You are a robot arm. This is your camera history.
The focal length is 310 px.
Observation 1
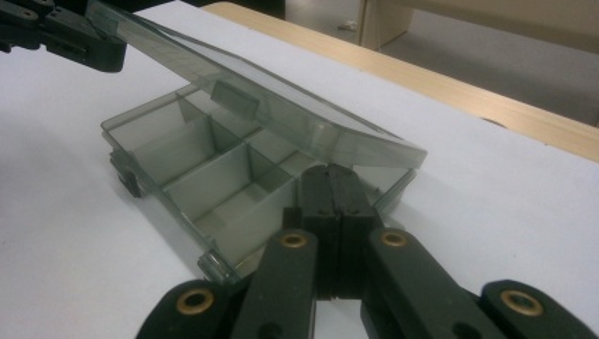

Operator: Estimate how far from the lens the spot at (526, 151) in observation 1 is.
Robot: 26.9 cm.
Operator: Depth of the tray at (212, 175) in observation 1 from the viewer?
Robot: 20.6 cm.
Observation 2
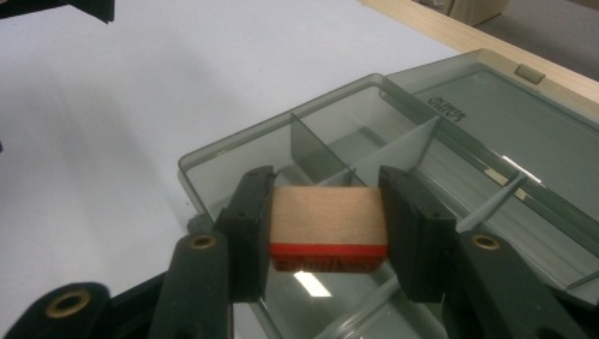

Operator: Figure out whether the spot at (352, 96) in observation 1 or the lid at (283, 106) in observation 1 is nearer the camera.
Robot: The lid at (283, 106) in observation 1.
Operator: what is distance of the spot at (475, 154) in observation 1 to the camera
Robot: 26.8 cm.
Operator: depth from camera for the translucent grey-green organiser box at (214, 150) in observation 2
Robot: 15.1 cm.
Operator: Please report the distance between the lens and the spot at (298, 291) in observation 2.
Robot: 14.9 cm.
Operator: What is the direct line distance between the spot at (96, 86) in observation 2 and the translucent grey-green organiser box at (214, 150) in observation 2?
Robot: 16.7 cm.
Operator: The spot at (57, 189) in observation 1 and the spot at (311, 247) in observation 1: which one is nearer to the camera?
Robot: The spot at (311, 247) in observation 1.
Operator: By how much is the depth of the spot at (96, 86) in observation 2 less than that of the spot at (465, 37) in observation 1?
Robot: 179.0 cm.
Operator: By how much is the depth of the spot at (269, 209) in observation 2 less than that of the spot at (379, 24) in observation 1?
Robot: 169.5 cm.
